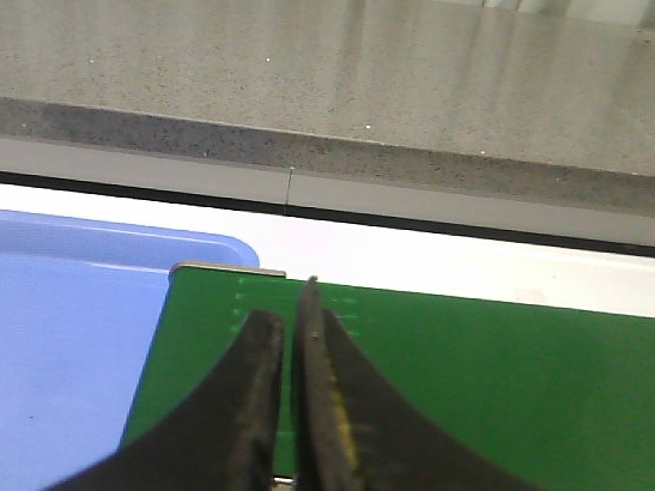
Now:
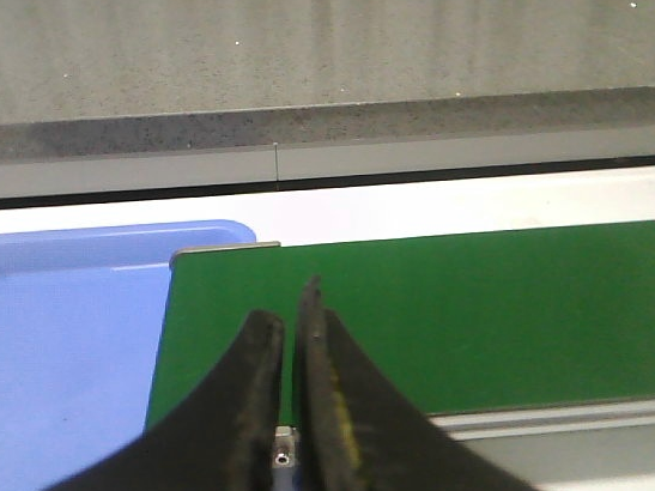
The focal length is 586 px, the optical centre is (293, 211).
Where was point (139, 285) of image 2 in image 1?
[131, 288]
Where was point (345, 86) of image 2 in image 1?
[371, 123]
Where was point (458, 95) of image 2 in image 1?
[482, 153]
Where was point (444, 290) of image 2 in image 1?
[449, 352]
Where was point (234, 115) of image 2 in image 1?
[256, 132]
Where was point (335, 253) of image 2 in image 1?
[342, 293]
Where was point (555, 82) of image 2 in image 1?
[579, 157]
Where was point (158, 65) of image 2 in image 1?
[187, 67]
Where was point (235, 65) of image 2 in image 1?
[263, 81]
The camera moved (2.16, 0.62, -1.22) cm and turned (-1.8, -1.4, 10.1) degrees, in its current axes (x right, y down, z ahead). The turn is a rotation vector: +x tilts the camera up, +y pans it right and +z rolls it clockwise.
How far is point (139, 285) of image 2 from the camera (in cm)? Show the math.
Same point in image 1: (131, 288)
Lens distortion: small
Without the rotation = (131, 288) rotated by (1.8, 1.4, -10.1) degrees = (161, 295)
Disparity in x = 161 - 139 = 22 px
Pixels from centre = 161 - 293 = -132 px
Depth = (focal length * move right - pixels from centre * move ahead) / disparity = (586 * 2.16 - (-132) * (-1.22)) / 22 = (1265.76 - 161.04) / 22 = 1104.72 / 22 = 50.2 cm
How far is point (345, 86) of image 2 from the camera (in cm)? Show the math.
Same point in image 1: (371, 123)
Lens distortion: small
Without the rotation = (371, 123) rotated by (1.8, 1.4, -10.1) degrees = (368, 90)
Disparity in x = 368 - 345 = 23 px
Pixels from centre = 368 - 293 = 75 px
Depth = (focal length * move right - pixels from centre * move ahead) / disparity = (586 * 2.16 - 75 * (-1.22)) / 23 = (1265.76 - (-91.5)) / 23 = 1357.26 / 23 = 59.0 cm
